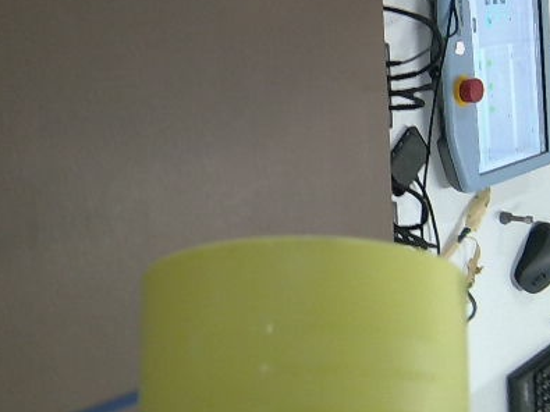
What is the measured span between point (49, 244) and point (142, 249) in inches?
2.53

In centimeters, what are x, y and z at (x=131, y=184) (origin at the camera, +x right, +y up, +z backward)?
(-9.3, 1.4, -41.3)

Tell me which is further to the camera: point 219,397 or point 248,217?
point 248,217

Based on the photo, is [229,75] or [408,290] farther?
[229,75]

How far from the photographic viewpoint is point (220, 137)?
17.86 inches

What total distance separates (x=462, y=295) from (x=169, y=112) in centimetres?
31.8

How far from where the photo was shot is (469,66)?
0.758 m

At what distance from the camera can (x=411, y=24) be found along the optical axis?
0.724 metres

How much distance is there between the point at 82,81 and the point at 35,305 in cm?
13.8

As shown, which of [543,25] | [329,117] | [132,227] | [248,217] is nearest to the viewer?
[132,227]

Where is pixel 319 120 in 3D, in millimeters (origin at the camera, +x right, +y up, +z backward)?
(35, 68, -514)

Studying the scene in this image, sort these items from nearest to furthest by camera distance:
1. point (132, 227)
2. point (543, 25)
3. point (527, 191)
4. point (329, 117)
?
1. point (132, 227)
2. point (329, 117)
3. point (543, 25)
4. point (527, 191)

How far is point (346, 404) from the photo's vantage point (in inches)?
4.32

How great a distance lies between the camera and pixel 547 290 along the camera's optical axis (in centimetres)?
99.3

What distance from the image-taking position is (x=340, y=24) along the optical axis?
20.39 inches

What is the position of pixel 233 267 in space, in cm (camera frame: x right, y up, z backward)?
(-0.8, -1.1, -11.6)

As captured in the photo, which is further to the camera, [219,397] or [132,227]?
[132,227]

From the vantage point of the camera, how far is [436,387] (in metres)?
0.119

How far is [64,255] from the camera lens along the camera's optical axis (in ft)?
1.272

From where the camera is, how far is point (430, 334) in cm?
12.1

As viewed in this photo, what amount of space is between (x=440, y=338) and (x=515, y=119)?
778 millimetres

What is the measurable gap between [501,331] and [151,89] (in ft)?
2.261

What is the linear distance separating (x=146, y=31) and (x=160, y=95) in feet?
0.137
